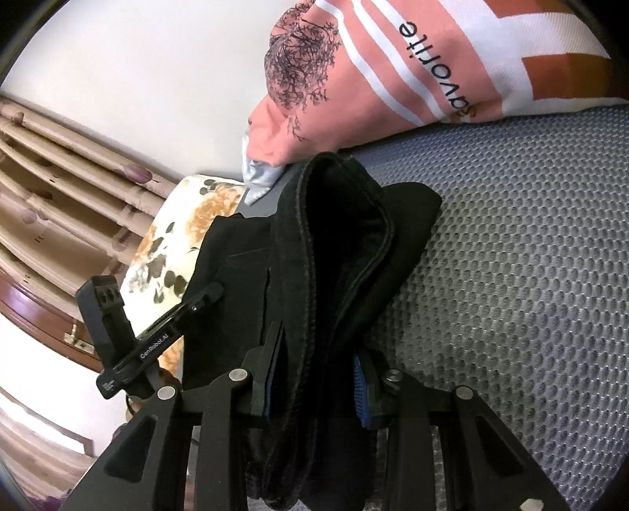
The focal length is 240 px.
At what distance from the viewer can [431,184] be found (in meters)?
0.139

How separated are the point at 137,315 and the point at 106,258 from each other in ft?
1.383

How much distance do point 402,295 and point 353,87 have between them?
14.0 centimetres

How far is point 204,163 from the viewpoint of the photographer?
2.306 ft

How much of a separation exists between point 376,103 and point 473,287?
12.9 centimetres

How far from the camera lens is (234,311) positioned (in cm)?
22.3

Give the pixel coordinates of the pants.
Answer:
[346, 236]

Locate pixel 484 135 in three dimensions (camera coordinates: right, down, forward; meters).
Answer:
(0.114, -0.086, 0.112)

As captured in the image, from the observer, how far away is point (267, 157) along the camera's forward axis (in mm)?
302

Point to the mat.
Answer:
(530, 275)

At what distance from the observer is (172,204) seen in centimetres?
65.4

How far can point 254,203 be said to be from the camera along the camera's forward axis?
17.54 inches

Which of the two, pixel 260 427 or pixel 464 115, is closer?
pixel 260 427

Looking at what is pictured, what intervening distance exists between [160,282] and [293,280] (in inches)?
24.28

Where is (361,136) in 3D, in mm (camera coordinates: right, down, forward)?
(40, -109, 180)

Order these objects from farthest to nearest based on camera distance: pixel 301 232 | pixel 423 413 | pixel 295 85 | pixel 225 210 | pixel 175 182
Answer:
pixel 175 182, pixel 225 210, pixel 295 85, pixel 301 232, pixel 423 413

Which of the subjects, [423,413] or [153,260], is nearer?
[423,413]

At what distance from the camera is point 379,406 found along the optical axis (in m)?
0.064

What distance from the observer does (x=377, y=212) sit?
10.1 centimetres
